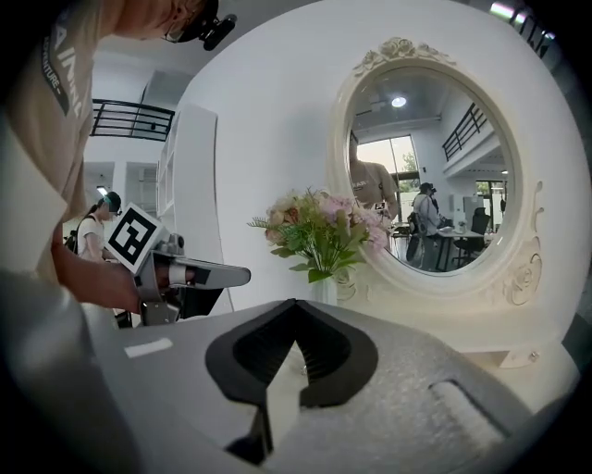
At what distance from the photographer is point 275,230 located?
0.900 ft

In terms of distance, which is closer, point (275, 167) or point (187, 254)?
point (275, 167)

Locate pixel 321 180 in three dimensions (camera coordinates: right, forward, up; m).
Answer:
(0.073, 0.396, 0.156)

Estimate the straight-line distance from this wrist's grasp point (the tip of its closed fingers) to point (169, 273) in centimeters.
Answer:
14.7

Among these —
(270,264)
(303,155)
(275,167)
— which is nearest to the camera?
(303,155)

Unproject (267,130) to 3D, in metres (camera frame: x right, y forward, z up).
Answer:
(-0.117, 0.486, 0.419)

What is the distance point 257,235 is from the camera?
1.935ft

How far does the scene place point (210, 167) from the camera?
0.734 meters

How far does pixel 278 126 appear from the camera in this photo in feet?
1.486

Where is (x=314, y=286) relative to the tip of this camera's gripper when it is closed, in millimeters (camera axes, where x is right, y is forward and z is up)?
(48, 197, -66)

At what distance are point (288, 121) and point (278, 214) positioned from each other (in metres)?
0.405

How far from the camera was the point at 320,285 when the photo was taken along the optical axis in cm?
29.4

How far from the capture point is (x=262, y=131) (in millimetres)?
503

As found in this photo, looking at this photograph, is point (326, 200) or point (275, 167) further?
point (275, 167)

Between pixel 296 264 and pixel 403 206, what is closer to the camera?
pixel 403 206

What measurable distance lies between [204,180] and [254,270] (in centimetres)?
60.0

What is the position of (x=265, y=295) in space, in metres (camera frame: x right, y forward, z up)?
(-0.151, 0.627, -0.296)

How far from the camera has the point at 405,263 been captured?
0.280 meters

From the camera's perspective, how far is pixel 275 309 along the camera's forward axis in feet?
0.297

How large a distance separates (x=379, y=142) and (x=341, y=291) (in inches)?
15.68

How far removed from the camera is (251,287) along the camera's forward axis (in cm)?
68.2

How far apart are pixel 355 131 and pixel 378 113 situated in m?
0.084

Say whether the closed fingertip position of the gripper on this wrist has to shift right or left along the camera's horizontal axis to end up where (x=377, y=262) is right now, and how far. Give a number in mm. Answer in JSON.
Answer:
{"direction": "right", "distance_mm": 194}

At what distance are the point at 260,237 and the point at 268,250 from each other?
68mm

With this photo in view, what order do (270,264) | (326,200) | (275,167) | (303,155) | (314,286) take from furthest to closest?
(270,264) → (275,167) → (303,155) → (314,286) → (326,200)

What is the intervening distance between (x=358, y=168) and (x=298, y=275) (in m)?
0.394

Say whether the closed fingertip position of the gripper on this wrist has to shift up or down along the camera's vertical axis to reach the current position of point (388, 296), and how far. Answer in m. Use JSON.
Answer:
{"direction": "down", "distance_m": 0.105}
